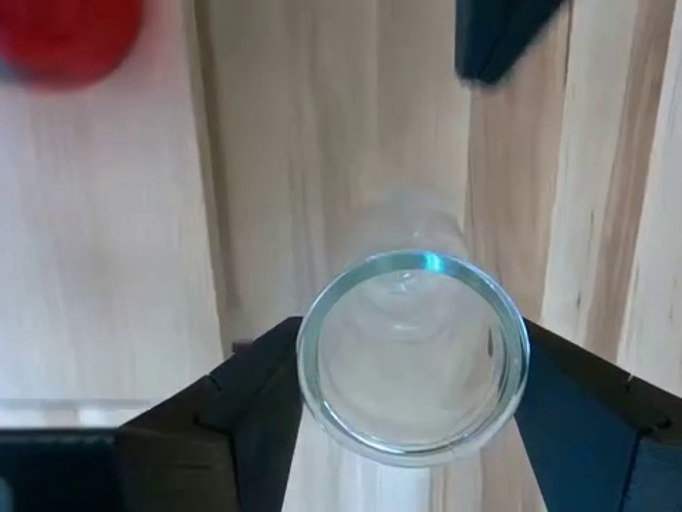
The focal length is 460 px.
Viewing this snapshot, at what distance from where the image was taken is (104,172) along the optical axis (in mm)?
194

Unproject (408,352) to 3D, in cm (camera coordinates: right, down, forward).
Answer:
(1.5, 2.1, 10.1)

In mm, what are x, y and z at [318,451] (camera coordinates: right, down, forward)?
(-13, 117, 275)

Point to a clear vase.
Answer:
[412, 373]

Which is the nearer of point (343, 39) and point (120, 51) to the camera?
point (120, 51)

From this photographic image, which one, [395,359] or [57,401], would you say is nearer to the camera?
[395,359]

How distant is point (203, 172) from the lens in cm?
19.2

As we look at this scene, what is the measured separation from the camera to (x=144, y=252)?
20.1 cm

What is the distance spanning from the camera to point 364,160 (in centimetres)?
22.7

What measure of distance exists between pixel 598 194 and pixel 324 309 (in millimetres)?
186

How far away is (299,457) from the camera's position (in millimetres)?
278

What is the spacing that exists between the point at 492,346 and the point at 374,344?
2.5cm

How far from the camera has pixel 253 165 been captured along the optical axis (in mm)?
233

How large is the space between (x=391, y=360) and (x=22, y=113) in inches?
7.17

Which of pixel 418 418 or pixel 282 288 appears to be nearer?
pixel 418 418

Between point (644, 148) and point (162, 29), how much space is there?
218mm

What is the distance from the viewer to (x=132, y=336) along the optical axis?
0.213 metres

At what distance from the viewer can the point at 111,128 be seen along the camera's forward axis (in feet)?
0.618
